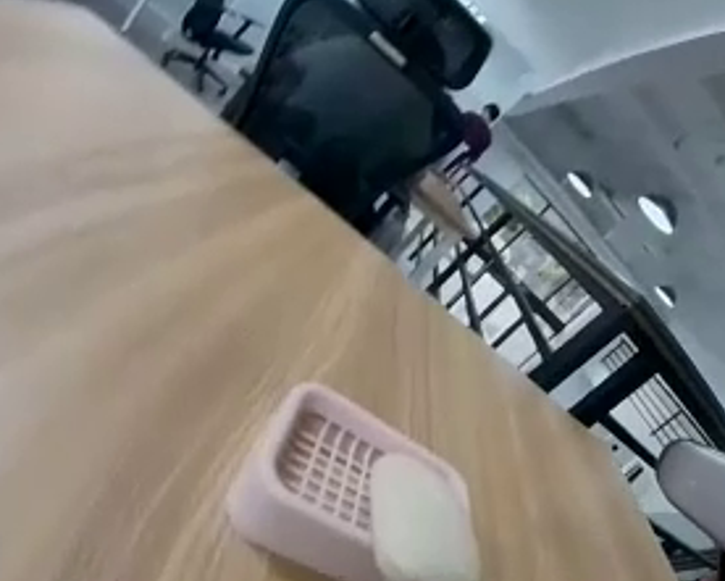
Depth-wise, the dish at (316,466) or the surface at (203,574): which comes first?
surface at (203,574)
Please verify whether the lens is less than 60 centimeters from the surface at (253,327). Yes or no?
yes
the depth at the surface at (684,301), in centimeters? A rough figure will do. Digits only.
506
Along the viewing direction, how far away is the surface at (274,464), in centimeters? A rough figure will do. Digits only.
16
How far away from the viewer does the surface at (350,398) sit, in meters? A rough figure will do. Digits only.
0.28
